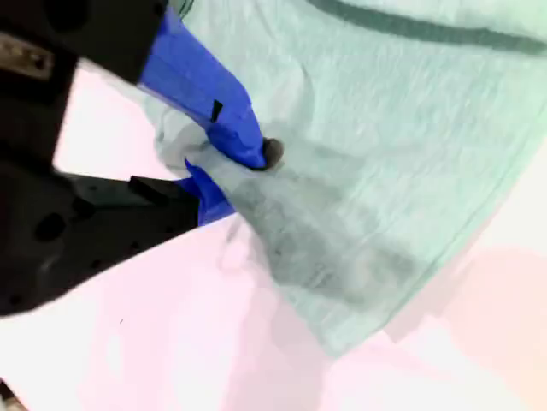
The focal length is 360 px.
Q: Need depth of pixel (220, 255) from the camera. Use centimetres. Return JSON.
A: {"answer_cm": 18}
Q: Determine whether pixel (167, 257) is positioned farther from the camera than pixel (418, 346). Return JSON.
A: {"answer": true}
Q: At what distance from the camera does pixel (48, 336) appear in centimetres? Return JSON.
A: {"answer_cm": 28}
Q: What's nearer the camera in this picture, pixel (101, 319) or pixel (482, 335)? Return JSON.
A: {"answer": "pixel (482, 335)"}
Q: From the viewpoint of this shot, is pixel (437, 348) under 21 cm away? Return JSON.
A: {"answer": true}
